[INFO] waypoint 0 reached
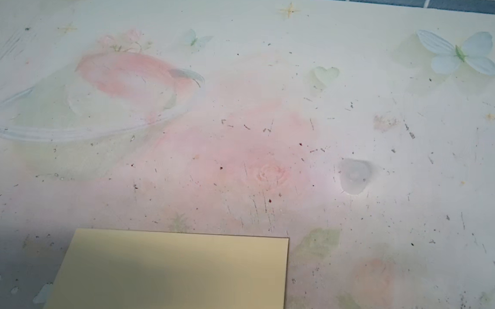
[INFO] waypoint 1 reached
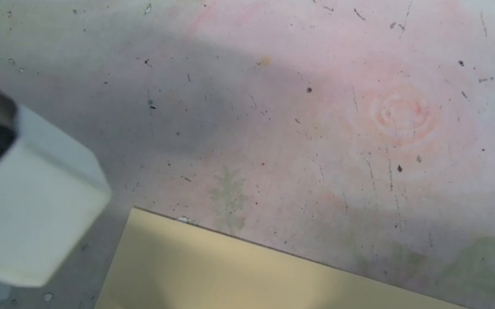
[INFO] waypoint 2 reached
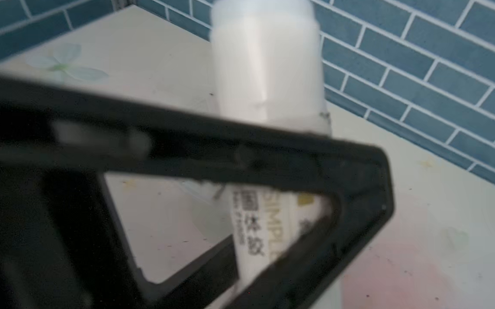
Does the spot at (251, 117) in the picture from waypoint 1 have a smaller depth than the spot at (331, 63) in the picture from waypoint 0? yes
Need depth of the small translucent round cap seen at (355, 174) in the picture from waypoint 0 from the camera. 12.3 inches
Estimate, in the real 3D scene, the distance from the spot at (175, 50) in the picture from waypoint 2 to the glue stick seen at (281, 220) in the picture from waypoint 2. 23.6 inches
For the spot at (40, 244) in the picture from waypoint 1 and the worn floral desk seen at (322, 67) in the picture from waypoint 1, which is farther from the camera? the worn floral desk seen at (322, 67) in the picture from waypoint 1
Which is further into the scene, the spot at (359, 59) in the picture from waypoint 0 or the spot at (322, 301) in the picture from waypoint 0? the spot at (359, 59) in the picture from waypoint 0
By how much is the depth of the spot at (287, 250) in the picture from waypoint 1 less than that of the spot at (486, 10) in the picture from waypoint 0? 11.4 inches
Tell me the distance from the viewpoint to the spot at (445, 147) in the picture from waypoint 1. 6.1 inches
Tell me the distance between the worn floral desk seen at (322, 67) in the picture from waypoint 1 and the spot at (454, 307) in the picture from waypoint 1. 5.8 inches
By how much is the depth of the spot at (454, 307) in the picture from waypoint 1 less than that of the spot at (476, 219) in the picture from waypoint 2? 10.9 inches
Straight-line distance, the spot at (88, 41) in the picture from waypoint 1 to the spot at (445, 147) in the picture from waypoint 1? 9.0 inches
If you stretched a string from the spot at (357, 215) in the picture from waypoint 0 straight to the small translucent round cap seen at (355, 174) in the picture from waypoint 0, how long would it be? 1.8 inches
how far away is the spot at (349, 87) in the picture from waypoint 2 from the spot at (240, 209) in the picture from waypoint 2 21.5 inches
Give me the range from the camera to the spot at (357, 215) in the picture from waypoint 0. 11.3 inches
